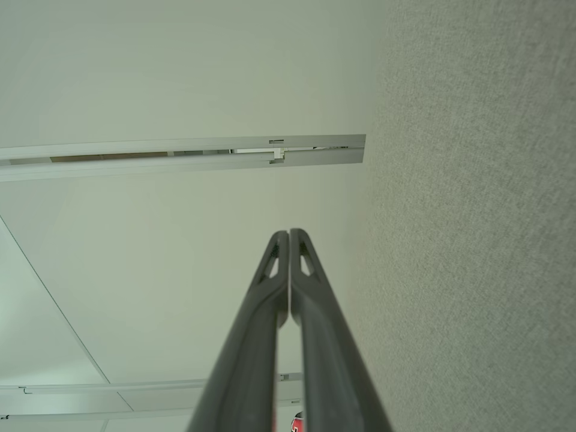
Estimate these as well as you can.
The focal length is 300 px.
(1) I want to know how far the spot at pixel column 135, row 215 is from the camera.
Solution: Roughly 31.2 in.
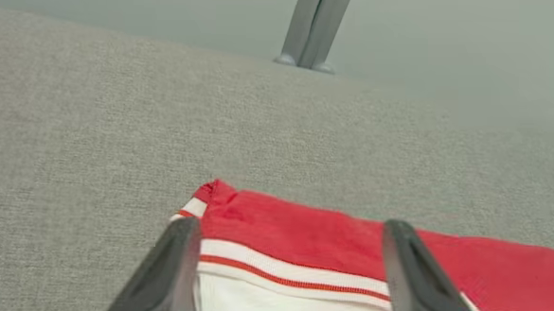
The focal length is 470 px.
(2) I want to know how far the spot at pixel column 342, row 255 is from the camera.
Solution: Roughly 8.9 in.
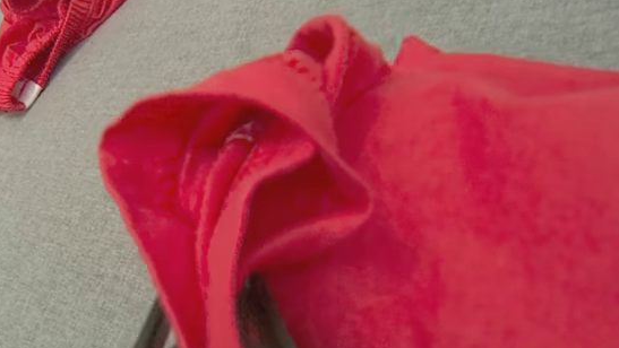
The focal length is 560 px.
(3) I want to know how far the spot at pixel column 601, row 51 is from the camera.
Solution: Roughly 7.6 in.
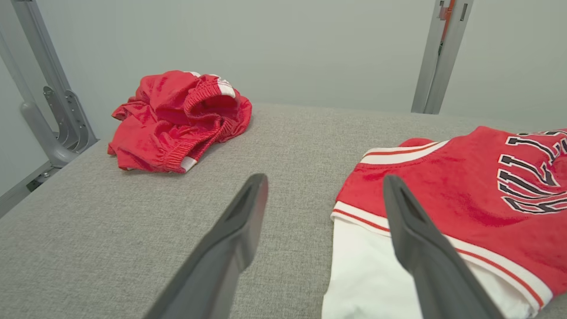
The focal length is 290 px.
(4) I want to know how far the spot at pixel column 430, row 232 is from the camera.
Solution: Roughly 2.9 in.
